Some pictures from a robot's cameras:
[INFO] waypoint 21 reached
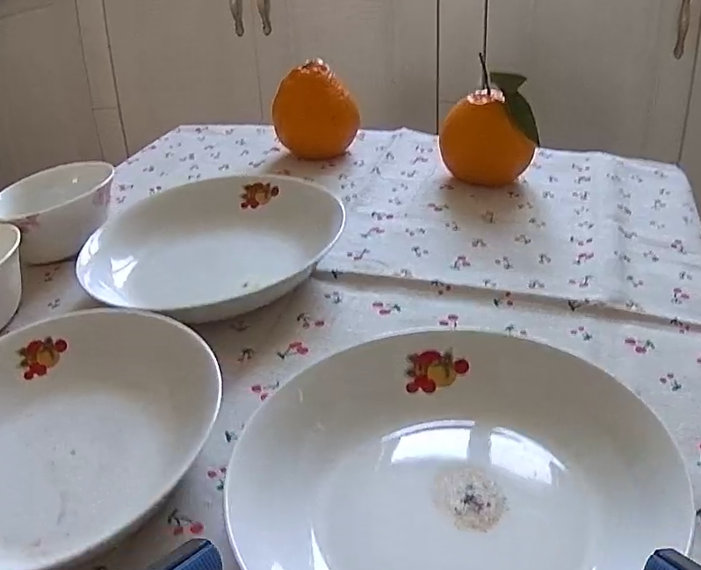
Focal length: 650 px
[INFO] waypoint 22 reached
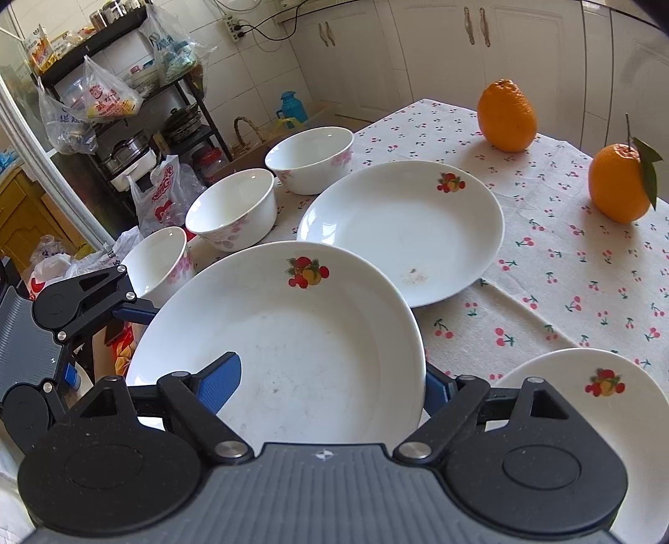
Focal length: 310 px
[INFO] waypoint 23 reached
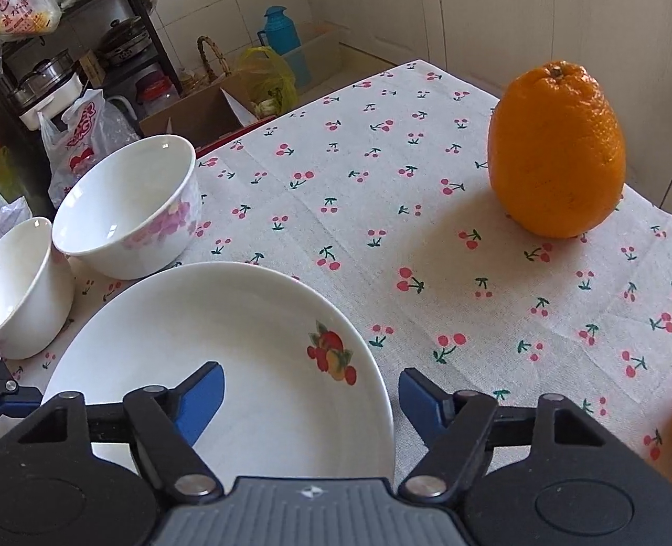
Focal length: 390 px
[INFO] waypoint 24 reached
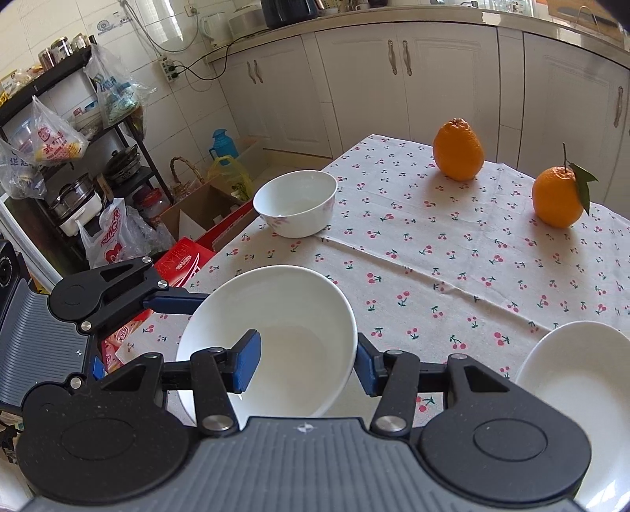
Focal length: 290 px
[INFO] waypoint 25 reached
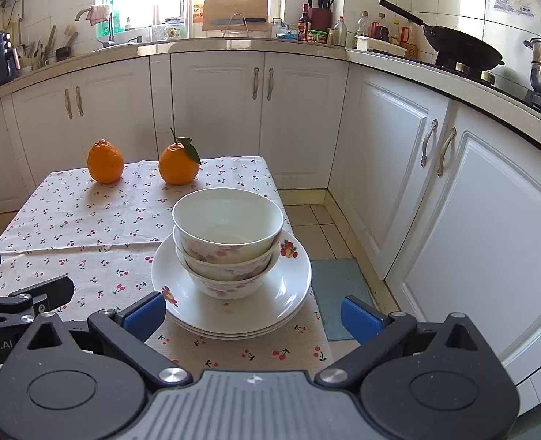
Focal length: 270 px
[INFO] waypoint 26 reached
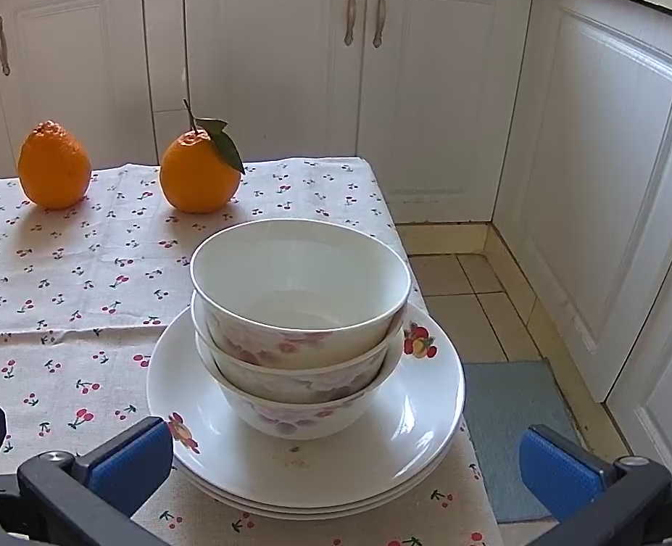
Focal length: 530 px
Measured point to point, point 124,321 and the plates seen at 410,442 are 23.8 centimeters apart.
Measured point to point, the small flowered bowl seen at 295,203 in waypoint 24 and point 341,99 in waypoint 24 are 101.3 centimeters apart.
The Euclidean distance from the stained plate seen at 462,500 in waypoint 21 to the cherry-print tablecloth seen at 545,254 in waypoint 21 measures 23.9 centimeters.
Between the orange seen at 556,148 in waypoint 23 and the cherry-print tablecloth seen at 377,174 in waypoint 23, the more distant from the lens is the cherry-print tablecloth.
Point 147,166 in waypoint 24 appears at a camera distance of 137.7 centimeters.
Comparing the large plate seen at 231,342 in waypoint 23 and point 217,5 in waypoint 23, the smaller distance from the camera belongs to the large plate seen at 231,342 in waypoint 23.
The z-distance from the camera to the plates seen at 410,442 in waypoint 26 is 28.9 centimeters.
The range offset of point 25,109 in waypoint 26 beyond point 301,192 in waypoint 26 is 49.4 centimeters.
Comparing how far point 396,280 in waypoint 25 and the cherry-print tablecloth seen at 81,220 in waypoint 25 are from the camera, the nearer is the cherry-print tablecloth seen at 81,220 in waypoint 25.
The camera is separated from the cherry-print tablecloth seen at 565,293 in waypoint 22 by 19.8 centimeters.
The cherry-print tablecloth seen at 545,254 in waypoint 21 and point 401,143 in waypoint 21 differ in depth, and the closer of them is the cherry-print tablecloth seen at 545,254 in waypoint 21.
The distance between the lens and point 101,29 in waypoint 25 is 103.6 centimeters.
